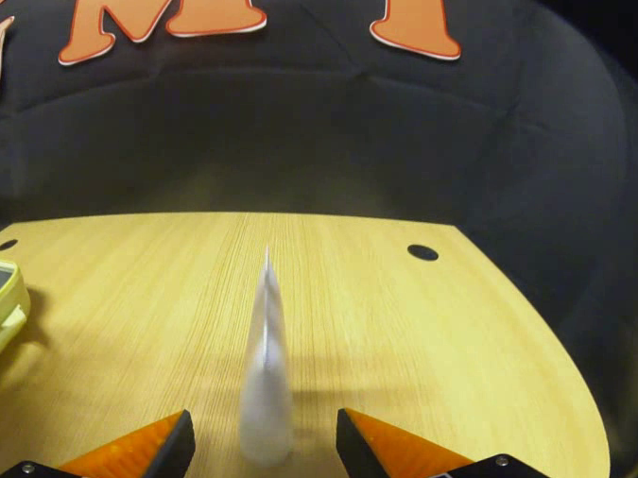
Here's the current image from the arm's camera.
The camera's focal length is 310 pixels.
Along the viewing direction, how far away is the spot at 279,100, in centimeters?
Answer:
43
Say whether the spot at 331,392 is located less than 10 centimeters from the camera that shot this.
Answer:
No
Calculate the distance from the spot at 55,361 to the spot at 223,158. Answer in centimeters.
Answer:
42
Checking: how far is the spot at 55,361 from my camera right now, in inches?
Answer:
7
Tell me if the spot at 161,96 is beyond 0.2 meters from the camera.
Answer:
Yes
